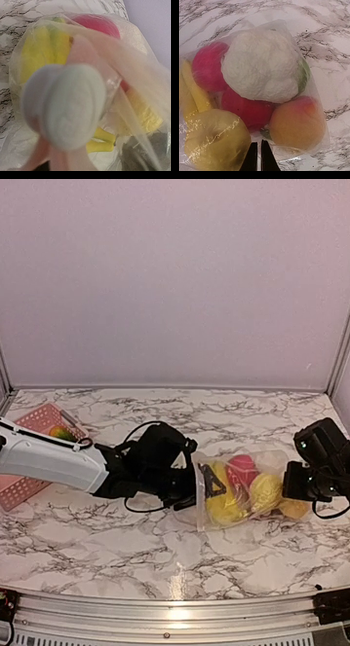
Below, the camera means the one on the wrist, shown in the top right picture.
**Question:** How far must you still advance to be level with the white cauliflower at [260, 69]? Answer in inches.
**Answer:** 2.2 inches

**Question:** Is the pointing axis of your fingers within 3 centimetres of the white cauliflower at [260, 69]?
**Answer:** no

